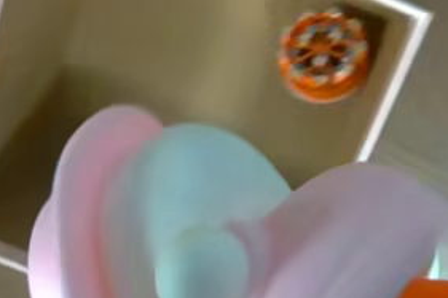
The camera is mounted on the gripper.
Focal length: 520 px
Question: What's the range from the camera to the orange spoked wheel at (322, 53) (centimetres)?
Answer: About 29cm

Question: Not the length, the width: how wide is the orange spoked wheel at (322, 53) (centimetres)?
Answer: About 5cm

